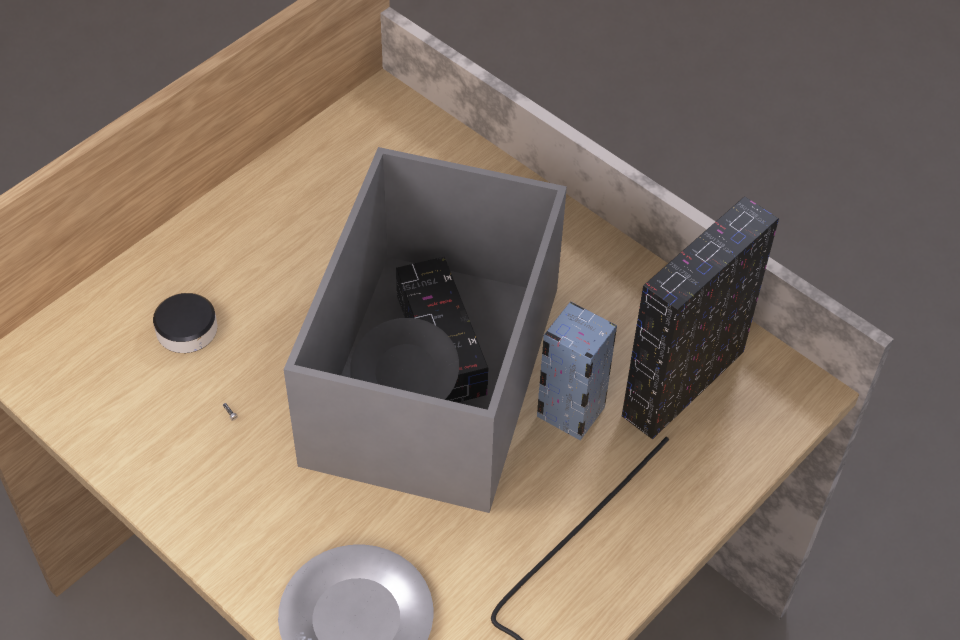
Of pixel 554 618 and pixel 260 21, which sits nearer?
pixel 554 618

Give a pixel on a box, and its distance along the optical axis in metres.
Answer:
(575, 370), 1.922 metres

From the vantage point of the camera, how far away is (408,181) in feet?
6.799

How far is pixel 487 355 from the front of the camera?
2.111m

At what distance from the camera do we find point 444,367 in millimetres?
2002

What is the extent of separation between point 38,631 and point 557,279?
3.669ft

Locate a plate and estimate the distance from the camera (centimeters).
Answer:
(407,357), 201.8 centimeters

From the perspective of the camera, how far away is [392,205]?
2.121 metres

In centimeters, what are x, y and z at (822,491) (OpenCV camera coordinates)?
(51.4, 25.7, 229.3)

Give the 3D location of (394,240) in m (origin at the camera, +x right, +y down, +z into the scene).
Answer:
(-0.122, -0.113, 2.180)

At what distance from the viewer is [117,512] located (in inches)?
77.32

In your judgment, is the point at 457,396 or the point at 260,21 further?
the point at 260,21

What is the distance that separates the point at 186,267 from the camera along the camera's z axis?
2200 millimetres

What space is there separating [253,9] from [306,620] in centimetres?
201.6

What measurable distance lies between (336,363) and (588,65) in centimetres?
159.1

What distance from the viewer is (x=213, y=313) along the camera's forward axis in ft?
6.920

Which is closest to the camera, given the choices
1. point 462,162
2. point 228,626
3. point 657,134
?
point 462,162

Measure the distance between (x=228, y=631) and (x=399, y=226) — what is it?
0.849 meters

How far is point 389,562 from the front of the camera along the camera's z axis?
6.244 ft
